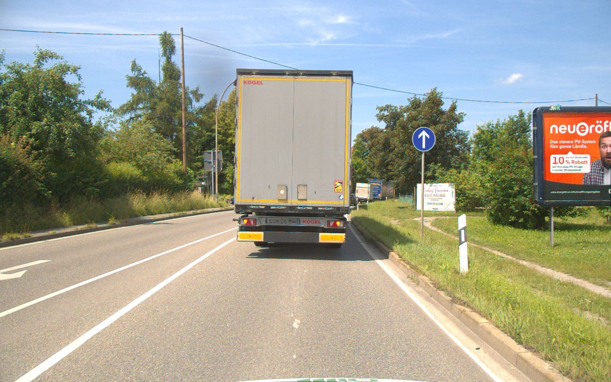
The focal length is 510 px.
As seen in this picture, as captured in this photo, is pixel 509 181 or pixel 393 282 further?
pixel 509 181

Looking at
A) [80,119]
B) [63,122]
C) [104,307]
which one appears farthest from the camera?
[80,119]

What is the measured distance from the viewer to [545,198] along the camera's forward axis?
50.7 feet

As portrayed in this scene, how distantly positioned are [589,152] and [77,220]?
1751 centimetres

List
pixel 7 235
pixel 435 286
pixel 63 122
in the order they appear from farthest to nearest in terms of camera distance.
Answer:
1. pixel 63 122
2. pixel 7 235
3. pixel 435 286

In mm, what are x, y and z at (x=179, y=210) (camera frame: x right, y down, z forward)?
(-7557, 1220, 29660)

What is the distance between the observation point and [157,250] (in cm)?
1250

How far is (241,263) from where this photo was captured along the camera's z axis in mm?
10988

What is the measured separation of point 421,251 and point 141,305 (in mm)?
6029

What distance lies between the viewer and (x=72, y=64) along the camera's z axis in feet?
63.3

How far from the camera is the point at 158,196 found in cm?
2715

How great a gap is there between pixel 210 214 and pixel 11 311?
23.9 m

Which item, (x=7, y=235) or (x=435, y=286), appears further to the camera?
(x=7, y=235)

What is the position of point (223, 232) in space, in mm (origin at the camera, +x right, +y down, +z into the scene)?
(-3001, 1478, 17704)

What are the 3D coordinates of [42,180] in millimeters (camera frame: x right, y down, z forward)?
(-9499, -237, 18240)

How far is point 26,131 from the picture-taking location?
1800 cm

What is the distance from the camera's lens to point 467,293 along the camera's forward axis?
253 inches

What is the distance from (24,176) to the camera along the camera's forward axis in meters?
16.8

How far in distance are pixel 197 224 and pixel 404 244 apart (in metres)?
11.2

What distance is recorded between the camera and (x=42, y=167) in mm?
18191

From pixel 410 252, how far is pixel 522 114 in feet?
138

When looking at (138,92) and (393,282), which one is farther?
(138,92)

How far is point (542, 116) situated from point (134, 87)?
35.8 meters
